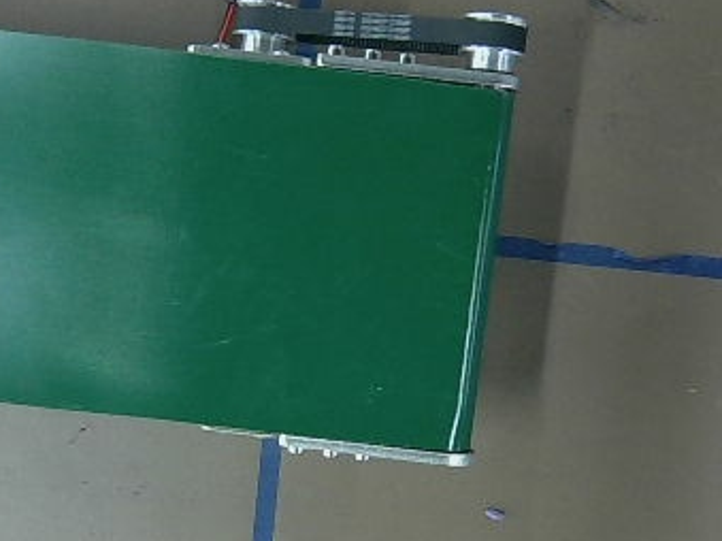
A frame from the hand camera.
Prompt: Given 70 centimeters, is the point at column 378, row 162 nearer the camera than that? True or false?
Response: true

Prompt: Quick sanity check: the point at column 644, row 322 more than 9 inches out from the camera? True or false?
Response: true

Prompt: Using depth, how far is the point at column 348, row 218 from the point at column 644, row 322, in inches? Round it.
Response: approximately 6 inches

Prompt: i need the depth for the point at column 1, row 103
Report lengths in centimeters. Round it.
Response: approximately 41 centimeters

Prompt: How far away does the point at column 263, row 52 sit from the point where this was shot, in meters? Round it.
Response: approximately 0.42 meters

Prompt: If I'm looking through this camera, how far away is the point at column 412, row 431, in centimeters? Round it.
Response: approximately 40 centimeters

